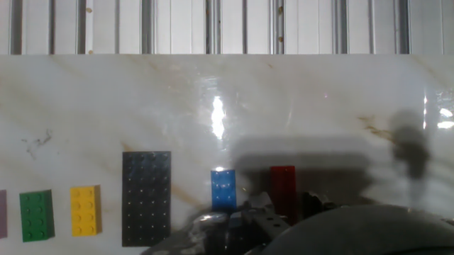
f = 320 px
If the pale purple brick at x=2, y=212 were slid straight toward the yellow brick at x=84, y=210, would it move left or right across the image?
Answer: Right
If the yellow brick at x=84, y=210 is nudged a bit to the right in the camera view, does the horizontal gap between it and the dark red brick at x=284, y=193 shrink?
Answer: Yes
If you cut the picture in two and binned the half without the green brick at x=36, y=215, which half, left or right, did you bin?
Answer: Right
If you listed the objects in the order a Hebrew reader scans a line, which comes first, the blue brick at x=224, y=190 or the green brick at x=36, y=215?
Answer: The blue brick
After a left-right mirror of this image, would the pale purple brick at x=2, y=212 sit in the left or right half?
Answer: Right
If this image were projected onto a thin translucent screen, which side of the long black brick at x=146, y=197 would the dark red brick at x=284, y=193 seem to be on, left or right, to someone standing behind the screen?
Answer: Left
